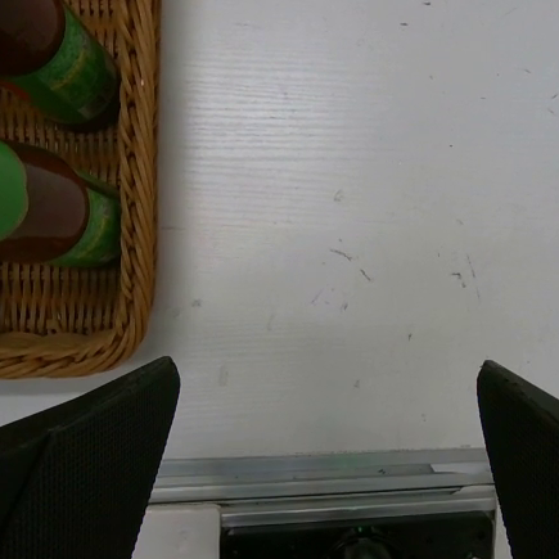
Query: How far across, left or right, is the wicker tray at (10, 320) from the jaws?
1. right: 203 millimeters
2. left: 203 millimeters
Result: 2
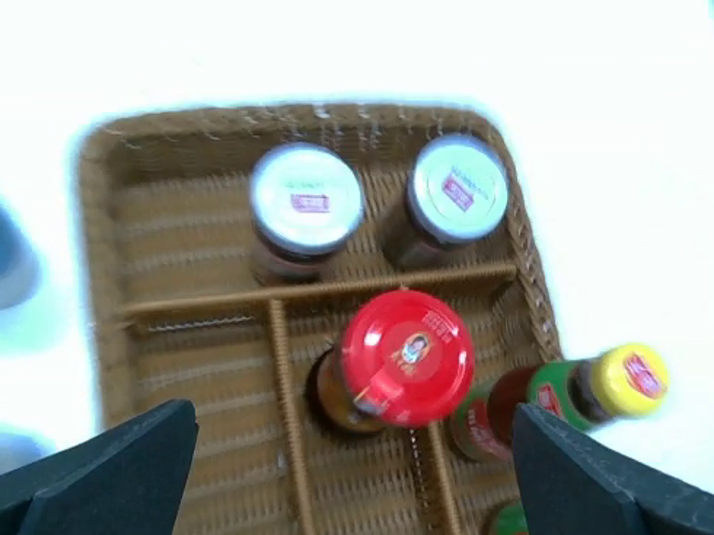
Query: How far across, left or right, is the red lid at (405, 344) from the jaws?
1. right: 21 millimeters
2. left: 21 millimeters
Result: 1
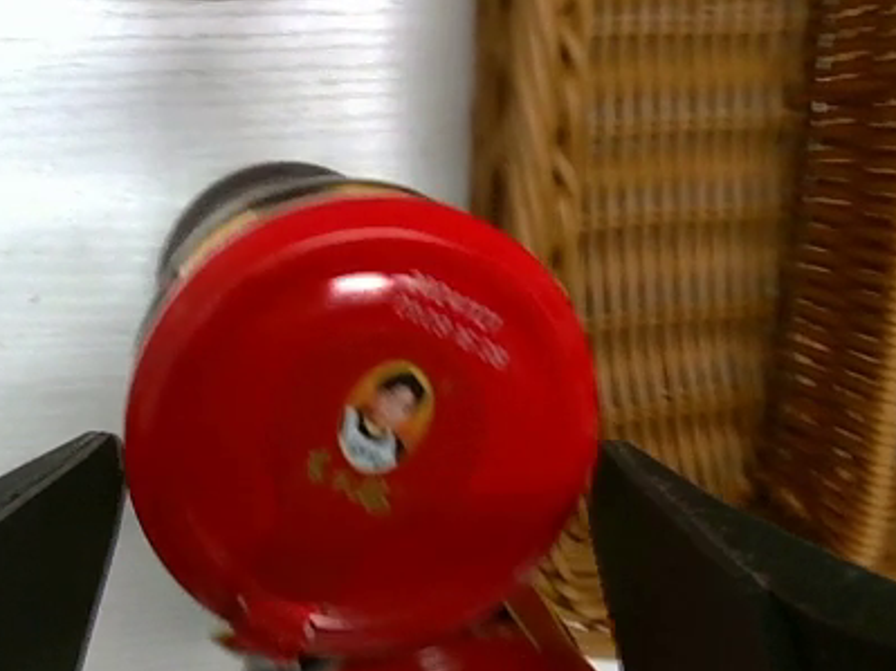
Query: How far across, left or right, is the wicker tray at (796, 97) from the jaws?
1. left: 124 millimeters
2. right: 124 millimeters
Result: 2
